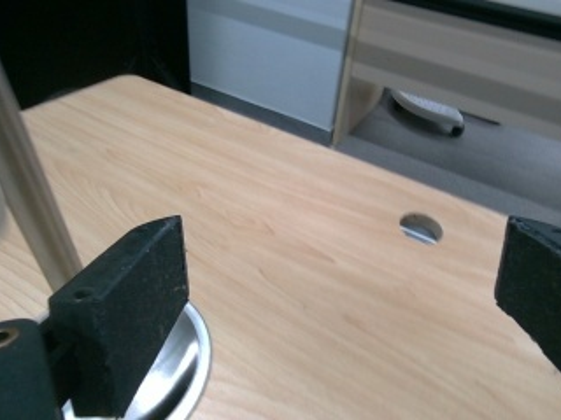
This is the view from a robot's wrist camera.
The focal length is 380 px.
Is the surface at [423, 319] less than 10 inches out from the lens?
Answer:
No
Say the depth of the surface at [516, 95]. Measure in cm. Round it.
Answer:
120 centimetres
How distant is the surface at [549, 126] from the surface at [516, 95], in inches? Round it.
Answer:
6 inches
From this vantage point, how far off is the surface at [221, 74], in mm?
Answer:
1758 millimetres
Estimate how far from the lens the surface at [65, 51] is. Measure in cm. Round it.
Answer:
161 centimetres
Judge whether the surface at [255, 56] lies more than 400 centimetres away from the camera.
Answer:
No
